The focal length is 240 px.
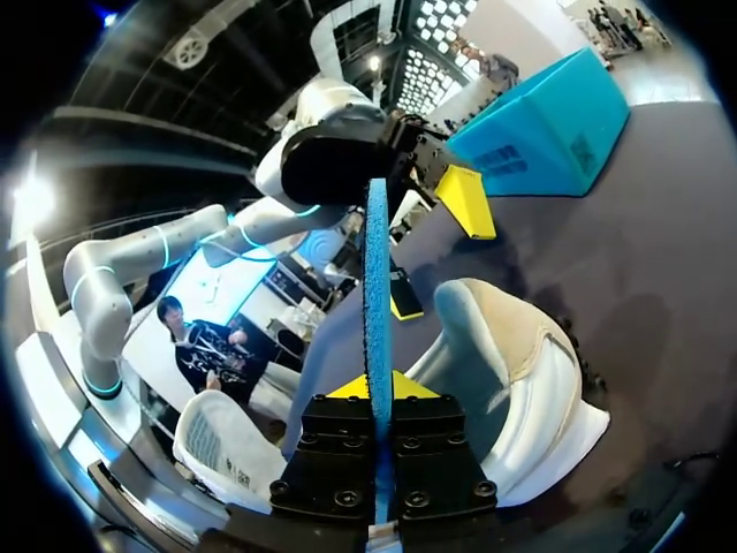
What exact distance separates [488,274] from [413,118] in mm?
212

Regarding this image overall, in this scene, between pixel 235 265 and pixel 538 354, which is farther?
pixel 235 265

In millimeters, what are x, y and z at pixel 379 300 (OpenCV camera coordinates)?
(-2, 6, 83)

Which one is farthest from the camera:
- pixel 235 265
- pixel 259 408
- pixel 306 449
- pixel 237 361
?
pixel 235 265

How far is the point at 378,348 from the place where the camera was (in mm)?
82

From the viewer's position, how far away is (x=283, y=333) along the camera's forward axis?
10.708 ft

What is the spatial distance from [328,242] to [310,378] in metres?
2.703

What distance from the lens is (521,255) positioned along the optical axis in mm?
257

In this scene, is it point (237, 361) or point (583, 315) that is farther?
point (237, 361)

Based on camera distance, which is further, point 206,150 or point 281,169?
point 206,150

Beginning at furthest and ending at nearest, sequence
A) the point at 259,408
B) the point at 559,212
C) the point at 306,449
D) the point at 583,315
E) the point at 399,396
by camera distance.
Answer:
the point at 259,408, the point at 559,212, the point at 583,315, the point at 399,396, the point at 306,449

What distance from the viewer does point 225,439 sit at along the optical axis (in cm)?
8.0

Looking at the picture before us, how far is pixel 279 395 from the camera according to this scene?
1394mm

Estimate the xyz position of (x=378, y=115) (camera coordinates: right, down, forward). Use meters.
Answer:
(-0.007, -0.183, 0.220)

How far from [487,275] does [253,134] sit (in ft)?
22.305

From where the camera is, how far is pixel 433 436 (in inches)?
2.70

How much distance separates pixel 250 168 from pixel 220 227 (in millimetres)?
6398

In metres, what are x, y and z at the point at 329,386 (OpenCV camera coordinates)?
(-0.103, 0.194, 0.420)

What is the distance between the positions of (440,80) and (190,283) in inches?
288.48

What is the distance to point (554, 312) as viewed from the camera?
0.169m

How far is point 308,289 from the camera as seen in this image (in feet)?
14.208

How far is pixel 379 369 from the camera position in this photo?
82mm

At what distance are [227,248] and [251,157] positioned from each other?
21.768ft
